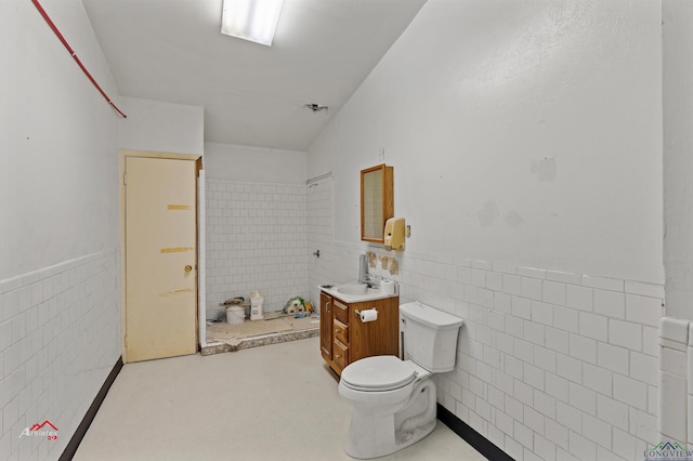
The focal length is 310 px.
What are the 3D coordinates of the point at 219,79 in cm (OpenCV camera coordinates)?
(-125, -148, 305)

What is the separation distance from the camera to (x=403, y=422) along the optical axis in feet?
6.73

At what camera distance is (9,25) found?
51.0 inches

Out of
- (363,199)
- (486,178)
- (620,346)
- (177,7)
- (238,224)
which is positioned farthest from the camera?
(238,224)

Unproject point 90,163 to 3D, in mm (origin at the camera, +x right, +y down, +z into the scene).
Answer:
(-1865, -485, 2270)

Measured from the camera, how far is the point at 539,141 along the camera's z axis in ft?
5.04

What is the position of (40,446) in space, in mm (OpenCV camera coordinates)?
(-1501, 1060, 1529)

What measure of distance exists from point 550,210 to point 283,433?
2.13m

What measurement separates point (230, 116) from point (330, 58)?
1.54 m

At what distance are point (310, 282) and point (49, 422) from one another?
334 cm

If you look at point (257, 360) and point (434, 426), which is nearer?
point (434, 426)

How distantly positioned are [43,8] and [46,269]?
133cm

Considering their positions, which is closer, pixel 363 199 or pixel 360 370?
pixel 360 370

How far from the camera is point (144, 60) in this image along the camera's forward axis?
2.73 metres

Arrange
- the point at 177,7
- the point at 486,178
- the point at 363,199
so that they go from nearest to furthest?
the point at 486,178 < the point at 177,7 < the point at 363,199

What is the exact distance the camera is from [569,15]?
1.40 metres

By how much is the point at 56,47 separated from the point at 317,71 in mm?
1931

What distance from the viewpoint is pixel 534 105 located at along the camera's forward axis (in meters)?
1.56

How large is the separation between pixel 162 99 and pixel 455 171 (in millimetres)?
3051

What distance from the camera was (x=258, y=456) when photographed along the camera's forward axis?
1.91 meters

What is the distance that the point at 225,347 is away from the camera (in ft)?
11.3

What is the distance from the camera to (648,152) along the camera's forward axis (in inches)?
45.5
